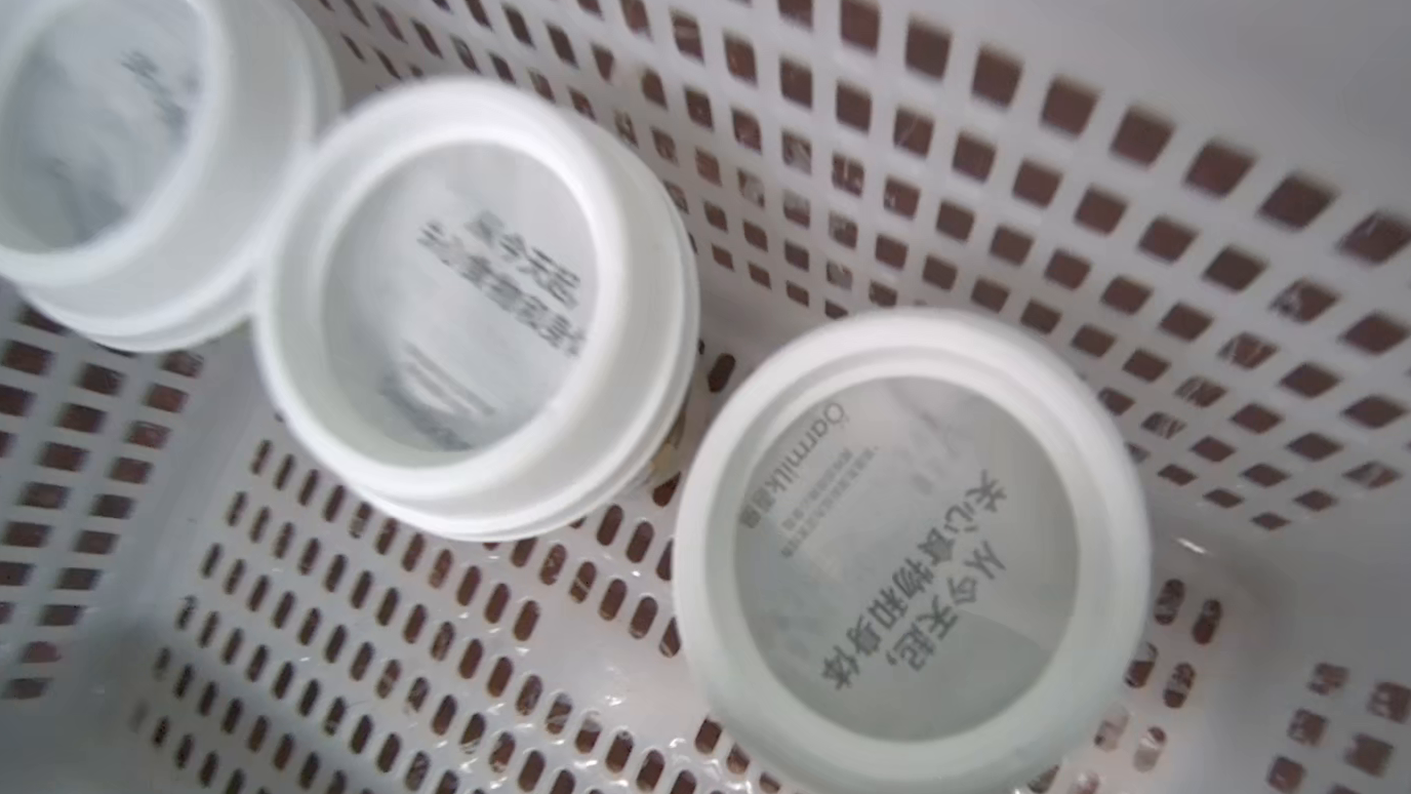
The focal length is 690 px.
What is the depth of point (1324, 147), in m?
0.083
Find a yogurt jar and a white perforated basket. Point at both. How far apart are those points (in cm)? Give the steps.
Yogurt jar: pixel (916, 538), depth ≈ 10.1 cm
White perforated basket: pixel (1401, 260), depth ≈ 8.9 cm
Offset in the image plane ≈ 7.0 cm
Depth offset = 10.1 - 8.9 = 1.2 cm
Distance = √(offset in the image plane² + depth offset²) = √(7.0² + 1.2²) = 7.1 cm
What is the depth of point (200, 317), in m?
0.127
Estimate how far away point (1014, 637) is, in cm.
9.6
